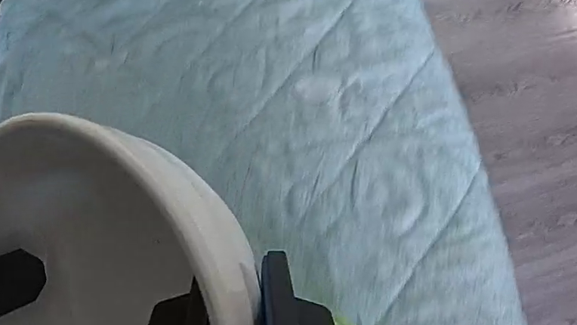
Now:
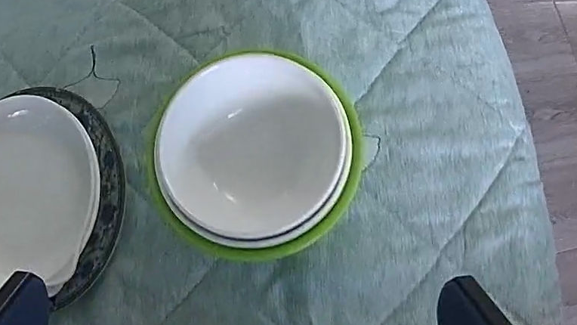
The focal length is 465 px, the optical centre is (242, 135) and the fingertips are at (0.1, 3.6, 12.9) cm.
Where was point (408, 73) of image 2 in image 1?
[421, 295]
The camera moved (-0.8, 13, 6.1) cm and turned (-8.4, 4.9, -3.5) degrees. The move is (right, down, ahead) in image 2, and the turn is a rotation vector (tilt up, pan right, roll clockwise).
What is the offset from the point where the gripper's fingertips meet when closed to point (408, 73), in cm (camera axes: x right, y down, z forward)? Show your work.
Match in image 1: (421, 295)
Lens distortion: too large to triangulate
Depth ~ 31.0 cm
Right of the camera ~ 11.7 cm
Down from the camera ~ -4.3 cm
Offset = (right, down, depth) - fingertips = (11.7, -4.3, 31.0) - (0.1, 3.6, 12.9) = (11.6, -7.9, 18.1) cm
Between the fingers? no
